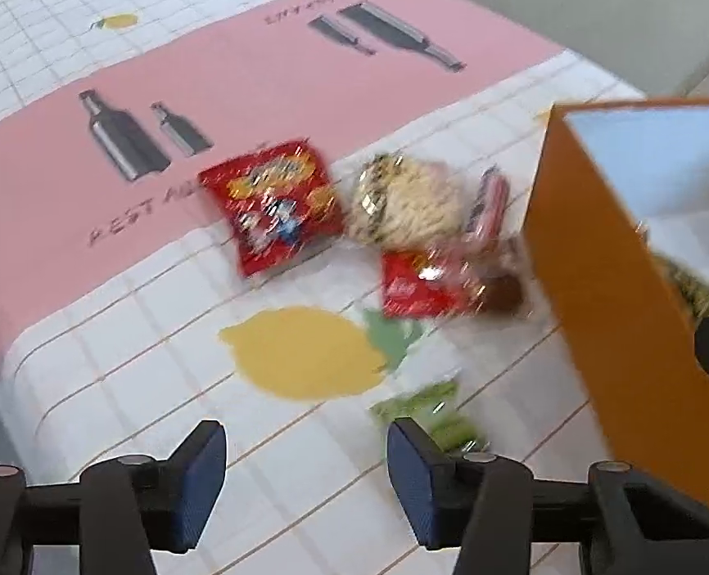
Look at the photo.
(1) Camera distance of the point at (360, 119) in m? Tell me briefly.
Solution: 0.514m from the camera.
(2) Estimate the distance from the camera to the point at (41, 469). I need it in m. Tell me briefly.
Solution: Depth: 0.344m.
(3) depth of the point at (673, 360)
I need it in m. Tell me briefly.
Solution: The point at (673, 360) sits about 0.255m away.
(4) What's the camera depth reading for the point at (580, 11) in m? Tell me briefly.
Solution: Looks like 0.660m.
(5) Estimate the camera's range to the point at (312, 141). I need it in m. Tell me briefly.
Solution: About 0.496m from the camera.
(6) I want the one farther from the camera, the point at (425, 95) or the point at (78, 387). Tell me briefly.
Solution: The point at (425, 95).
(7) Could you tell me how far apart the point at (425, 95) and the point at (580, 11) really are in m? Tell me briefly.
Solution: Best guess: 0.297m.
